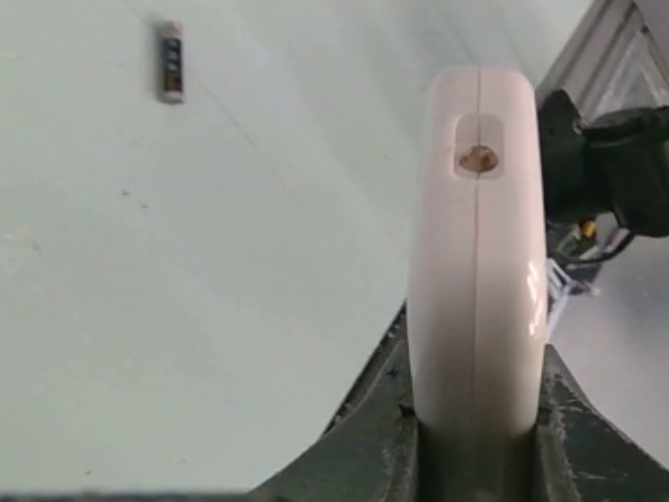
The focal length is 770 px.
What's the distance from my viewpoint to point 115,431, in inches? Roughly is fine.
It's about 15in away.
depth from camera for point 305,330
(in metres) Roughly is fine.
I'd say 0.46m.
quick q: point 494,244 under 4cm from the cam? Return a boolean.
false
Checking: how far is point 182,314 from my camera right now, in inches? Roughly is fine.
16in from the camera.
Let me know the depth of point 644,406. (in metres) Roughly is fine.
Estimated at 0.68m.
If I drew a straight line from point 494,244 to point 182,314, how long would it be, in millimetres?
They're about 337mm apart.
